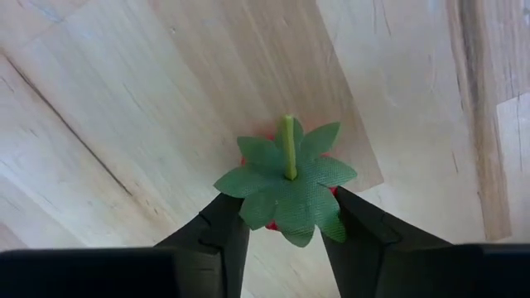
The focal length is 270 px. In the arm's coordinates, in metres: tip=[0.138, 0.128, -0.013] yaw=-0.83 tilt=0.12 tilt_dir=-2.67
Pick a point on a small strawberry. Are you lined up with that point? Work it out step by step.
Small strawberry: pixel (286, 178)
Going straight down, the gripper lands at: (288, 193)
Offset right in the image: about -0.002 m
Offset up in the image: about 0.018 m
Image right, in the arm's axes = (cos(yaw), sin(yaw)) = (cos(-0.83), sin(-0.83)) = (0.675, -0.738)
Image up, in the arm's axes = (-sin(yaw), cos(yaw)) = (0.738, 0.675)
Move = offset right * image right + offset up * image up = -0.002 * (0.675, -0.738) + 0.018 * (0.738, 0.675) = (0.012, 0.014) m
New position = tip + move = (0.138, 0.128) + (0.012, 0.014) = (0.150, 0.142) m
Distance to move = sqrt(0.012^2 + 0.014^2) = 0.018 m
Lined up (within 0.02 m)? 0.018 < 0.02, so yes
